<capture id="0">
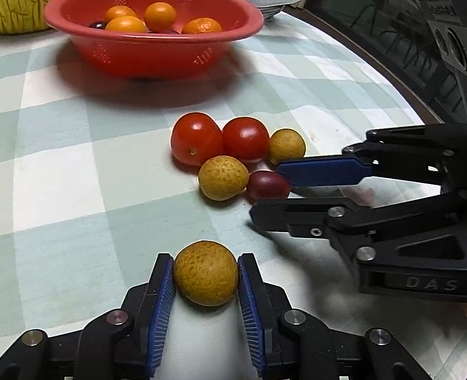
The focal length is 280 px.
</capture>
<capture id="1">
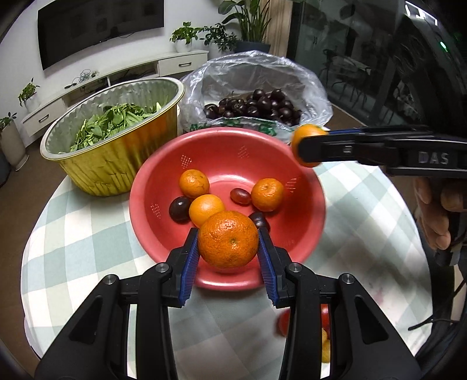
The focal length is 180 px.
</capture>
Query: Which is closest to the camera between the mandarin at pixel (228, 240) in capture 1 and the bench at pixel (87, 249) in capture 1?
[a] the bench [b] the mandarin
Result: b
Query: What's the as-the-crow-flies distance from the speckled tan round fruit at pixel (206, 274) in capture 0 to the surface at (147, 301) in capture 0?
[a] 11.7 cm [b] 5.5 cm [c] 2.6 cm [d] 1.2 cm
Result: c
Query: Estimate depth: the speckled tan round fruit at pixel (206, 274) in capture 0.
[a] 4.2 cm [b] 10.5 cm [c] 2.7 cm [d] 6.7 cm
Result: b
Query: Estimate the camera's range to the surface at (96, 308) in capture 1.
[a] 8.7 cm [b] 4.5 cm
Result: b
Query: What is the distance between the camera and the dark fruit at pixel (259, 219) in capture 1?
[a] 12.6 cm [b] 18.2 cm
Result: b
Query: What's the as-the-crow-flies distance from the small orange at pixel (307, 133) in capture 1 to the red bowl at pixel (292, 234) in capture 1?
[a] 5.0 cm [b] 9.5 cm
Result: b
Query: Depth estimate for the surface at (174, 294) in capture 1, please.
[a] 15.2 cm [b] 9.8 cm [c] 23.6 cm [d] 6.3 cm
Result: d
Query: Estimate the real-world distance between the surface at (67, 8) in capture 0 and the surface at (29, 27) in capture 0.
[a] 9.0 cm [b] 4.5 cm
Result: a
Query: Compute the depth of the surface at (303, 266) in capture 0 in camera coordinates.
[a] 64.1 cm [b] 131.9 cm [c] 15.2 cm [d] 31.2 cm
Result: c
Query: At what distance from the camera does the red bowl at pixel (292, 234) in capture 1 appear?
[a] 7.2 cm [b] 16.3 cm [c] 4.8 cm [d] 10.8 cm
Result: b
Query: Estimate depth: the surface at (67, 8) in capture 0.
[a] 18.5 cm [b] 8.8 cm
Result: a
